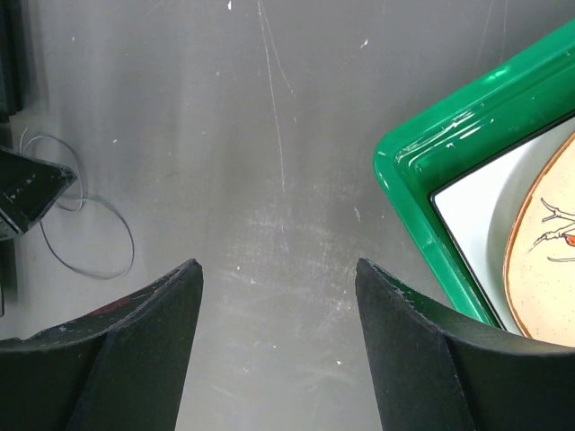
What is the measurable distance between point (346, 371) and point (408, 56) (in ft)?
0.781

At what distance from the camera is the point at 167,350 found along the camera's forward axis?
0.102 metres

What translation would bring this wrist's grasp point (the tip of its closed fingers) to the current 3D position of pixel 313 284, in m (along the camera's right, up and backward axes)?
(0.024, -0.032, -0.131)

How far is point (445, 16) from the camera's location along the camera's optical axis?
226mm

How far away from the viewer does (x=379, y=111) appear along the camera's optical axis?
0.247 m

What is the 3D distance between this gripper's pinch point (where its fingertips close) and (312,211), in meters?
0.129

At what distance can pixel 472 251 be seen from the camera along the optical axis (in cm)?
21.8

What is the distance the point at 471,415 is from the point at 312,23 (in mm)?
263

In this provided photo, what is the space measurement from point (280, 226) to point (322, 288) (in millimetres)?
59

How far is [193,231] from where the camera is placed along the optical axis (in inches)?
12.31

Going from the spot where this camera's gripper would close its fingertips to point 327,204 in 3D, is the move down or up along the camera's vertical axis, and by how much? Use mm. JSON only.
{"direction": "up", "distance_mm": 31}

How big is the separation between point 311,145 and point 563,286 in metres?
0.182

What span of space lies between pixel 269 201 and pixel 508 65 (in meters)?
0.178

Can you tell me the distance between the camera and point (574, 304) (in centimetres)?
20.1

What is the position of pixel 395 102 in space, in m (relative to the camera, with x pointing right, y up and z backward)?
(0.075, 0.080, -0.243)

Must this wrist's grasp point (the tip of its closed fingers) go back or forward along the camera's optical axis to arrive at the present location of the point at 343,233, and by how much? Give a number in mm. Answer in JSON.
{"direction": "forward", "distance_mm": 118}

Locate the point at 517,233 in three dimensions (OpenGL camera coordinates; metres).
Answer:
(0.129, -0.009, -0.194)

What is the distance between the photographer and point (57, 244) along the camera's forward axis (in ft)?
1.230

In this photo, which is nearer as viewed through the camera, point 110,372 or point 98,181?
point 110,372

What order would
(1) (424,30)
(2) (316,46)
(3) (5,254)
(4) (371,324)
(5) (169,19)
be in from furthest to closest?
1. (3) (5,254)
2. (5) (169,19)
3. (2) (316,46)
4. (1) (424,30)
5. (4) (371,324)

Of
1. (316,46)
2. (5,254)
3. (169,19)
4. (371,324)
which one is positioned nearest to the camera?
(371,324)

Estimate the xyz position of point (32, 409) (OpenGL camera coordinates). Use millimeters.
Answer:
(-38, -29, -53)

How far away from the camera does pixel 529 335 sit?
7.89 inches

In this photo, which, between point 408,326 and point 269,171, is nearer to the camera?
point 408,326

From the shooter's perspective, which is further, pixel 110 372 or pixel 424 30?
pixel 424 30

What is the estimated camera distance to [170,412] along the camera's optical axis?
106mm

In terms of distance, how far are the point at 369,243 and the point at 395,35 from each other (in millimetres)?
146
